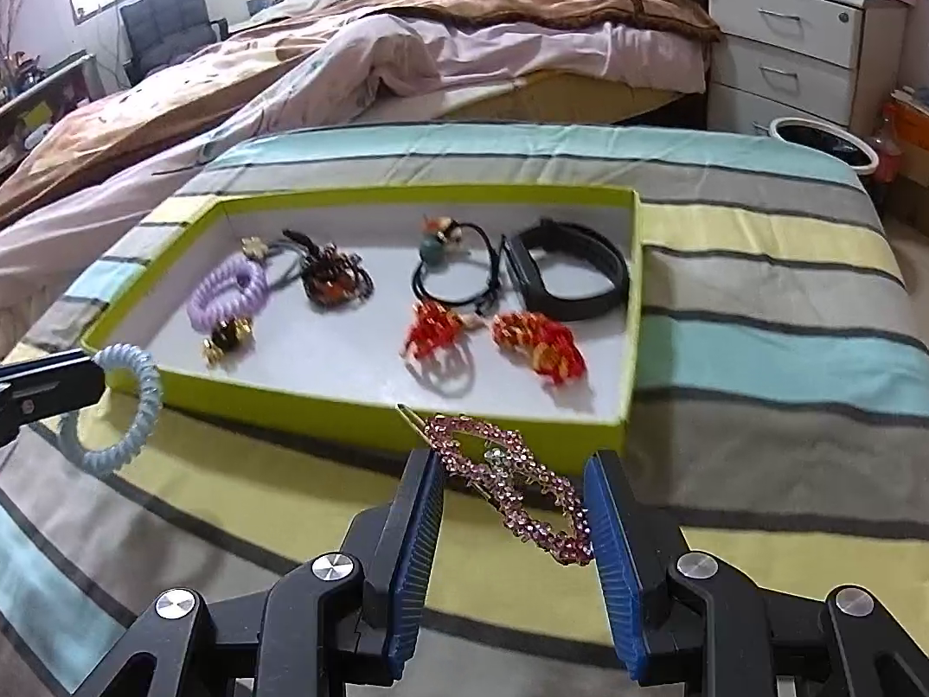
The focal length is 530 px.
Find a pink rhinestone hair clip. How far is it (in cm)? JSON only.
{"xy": [505, 463], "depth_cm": 13.5}
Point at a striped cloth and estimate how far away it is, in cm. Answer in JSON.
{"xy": [789, 429], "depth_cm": 18.3}
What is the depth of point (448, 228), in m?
0.285
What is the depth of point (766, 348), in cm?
21.6
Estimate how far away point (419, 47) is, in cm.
83.1
